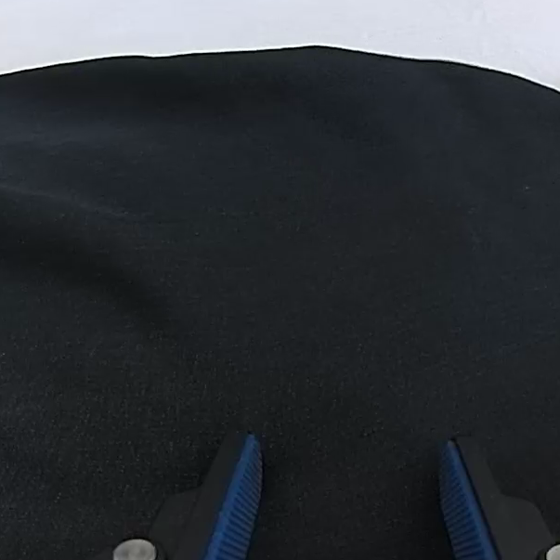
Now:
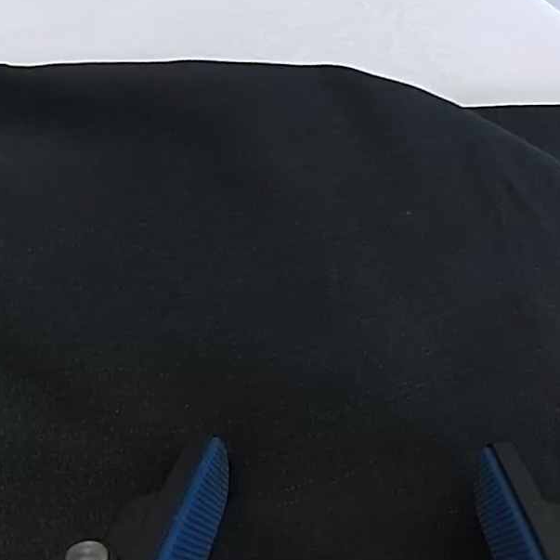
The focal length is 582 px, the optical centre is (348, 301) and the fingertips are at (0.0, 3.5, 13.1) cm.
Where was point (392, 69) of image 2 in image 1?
[492, 62]
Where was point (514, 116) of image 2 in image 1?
out of view
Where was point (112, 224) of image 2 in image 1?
[279, 206]
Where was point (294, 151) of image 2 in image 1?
[430, 140]
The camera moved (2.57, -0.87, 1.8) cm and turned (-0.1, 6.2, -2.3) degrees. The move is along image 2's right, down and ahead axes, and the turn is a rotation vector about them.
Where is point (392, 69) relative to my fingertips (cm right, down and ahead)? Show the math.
Same point in image 1: (492, 62)
Lens distortion: too large to triangulate
Depth by eye ≈ 26.2 cm
Right of the camera ≈ 2.1 cm
Down from the camera ≈ -11.1 cm
From the fingertips = (right, down, depth) − fingertips = (2.1, -11.1, 26.2) − (0.0, 3.5, 13.1) = (2.1, -14.6, 13.1) cm
Between the fingers? no
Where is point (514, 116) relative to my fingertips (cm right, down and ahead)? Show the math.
Same point in image 1: out of view, so can't triangulate
Depth by eye ≈ 22.5 cm
Right of the camera ≈ 6.8 cm
Down from the camera ≈ -7.6 cm
From the fingertips = (right, down, depth) − fingertips = (6.8, -7.6, 22.5) − (0.0, 3.5, 13.1) = (6.8, -11.1, 9.4) cm
Between the fingers? no
